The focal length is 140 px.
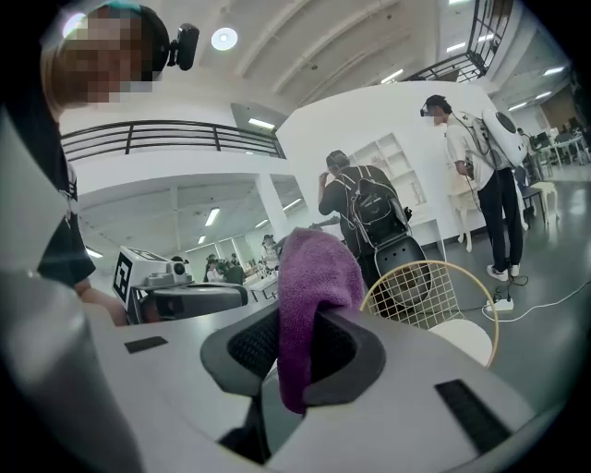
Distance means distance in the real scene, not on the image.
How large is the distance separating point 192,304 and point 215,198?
3.699m

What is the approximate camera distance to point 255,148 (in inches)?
114.69

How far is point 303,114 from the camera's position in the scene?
249.8 centimetres

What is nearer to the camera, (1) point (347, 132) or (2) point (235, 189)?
(1) point (347, 132)

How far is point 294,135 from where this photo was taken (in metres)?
2.810

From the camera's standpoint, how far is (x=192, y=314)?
0.113 m

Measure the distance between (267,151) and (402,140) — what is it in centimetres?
275.7

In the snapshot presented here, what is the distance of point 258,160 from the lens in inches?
100.06

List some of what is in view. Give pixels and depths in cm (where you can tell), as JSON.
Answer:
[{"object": "purple cloth", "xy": [309, 297], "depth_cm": 8.2}, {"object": "chair", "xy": [434, 297]}]

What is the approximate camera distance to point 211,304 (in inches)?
4.78

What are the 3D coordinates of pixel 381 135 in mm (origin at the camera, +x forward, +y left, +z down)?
(1722, -1332, -1510)

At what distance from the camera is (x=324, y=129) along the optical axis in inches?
91.11

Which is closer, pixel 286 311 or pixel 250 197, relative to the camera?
pixel 286 311

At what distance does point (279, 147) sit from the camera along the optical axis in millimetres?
3373

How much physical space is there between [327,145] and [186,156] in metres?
2.416

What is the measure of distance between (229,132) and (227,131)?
4.4 cm

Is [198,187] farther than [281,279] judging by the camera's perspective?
Yes

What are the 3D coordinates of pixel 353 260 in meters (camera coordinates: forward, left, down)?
(0.100, -0.043, 0.022)
